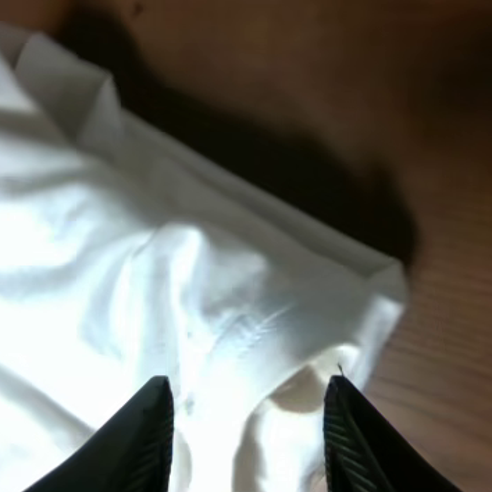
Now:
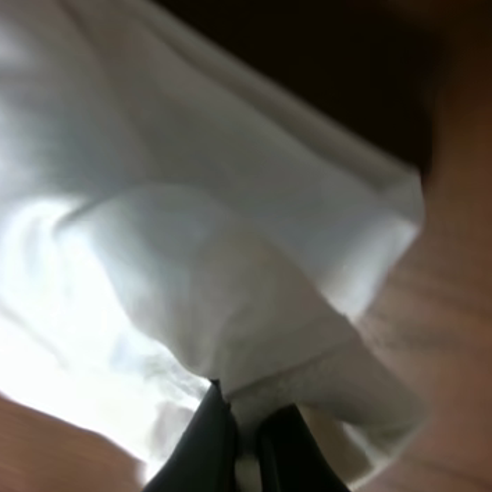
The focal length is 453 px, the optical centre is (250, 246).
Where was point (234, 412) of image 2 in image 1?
on the gripper
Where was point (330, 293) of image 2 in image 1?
hidden
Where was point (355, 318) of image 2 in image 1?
hidden
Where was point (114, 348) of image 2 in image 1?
hidden
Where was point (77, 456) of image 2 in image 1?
out of view
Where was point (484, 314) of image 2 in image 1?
out of view
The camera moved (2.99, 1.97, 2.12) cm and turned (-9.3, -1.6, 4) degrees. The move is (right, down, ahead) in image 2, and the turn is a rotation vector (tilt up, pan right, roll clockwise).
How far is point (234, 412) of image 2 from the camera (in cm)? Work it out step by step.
In image 1: it moves with the camera, so can't triangulate
Estimated depth ≈ 7.6 cm
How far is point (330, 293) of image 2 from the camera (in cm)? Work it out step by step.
In image 1: hidden, so can't triangulate
Estimated depth ≈ 16.7 cm
